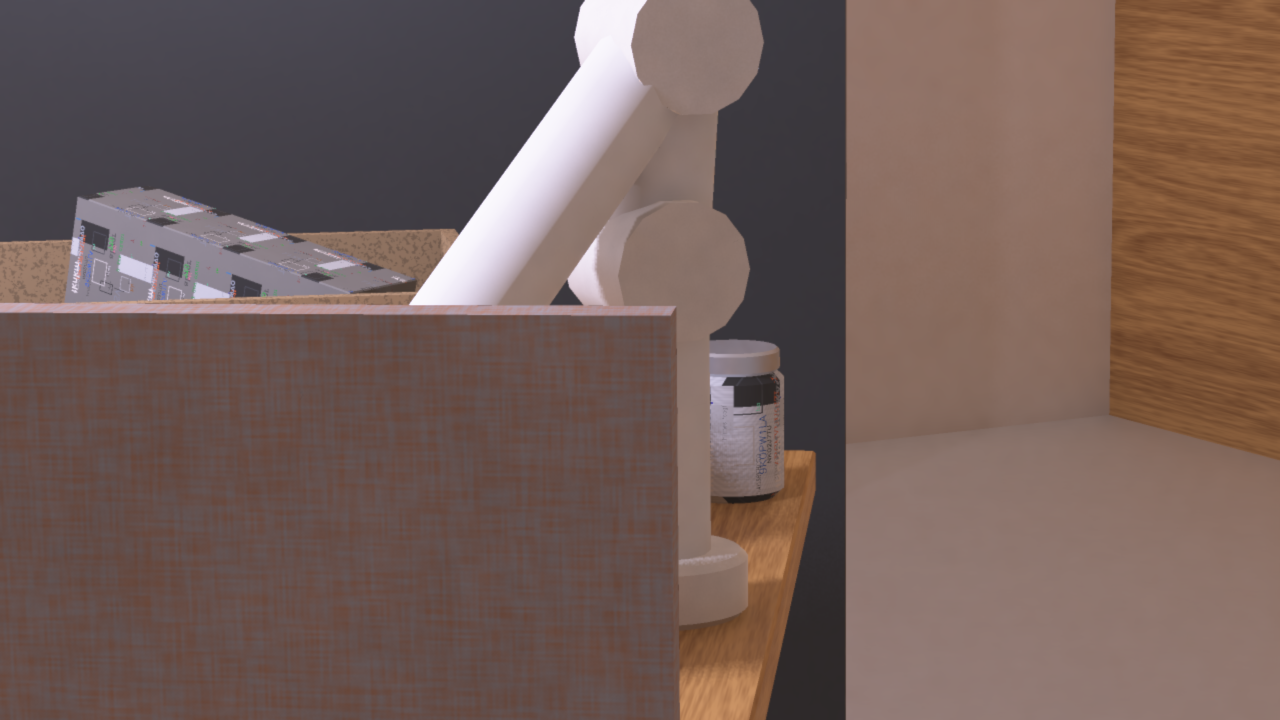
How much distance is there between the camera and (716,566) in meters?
1.68

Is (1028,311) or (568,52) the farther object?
(1028,311)

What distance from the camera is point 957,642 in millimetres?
4533

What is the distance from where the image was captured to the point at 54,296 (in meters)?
2.01

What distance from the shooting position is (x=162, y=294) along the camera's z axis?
1.84 metres

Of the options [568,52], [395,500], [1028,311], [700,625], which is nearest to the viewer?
[395,500]

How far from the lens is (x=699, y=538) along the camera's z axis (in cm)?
169.8

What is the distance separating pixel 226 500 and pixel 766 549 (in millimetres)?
930

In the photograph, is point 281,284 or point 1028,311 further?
point 1028,311

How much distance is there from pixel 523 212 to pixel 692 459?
186mm

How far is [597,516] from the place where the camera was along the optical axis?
3.133 feet

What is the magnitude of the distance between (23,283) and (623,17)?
0.56 meters

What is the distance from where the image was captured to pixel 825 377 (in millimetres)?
2477

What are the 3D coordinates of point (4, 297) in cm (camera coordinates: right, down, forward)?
(-41.2, -4.0, 200.9)

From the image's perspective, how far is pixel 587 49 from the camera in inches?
66.32

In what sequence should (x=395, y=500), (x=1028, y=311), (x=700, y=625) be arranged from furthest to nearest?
(x=1028, y=311)
(x=700, y=625)
(x=395, y=500)

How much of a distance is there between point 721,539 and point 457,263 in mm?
261

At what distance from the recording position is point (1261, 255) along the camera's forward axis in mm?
5835

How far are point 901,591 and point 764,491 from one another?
9.442ft

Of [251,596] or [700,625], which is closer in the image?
[251,596]

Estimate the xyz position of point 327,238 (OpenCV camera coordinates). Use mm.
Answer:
(-205, -80, 2036)

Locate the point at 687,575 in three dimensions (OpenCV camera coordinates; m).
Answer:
(0.026, 0.116, 1.671)

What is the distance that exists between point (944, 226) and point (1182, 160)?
0.48 meters
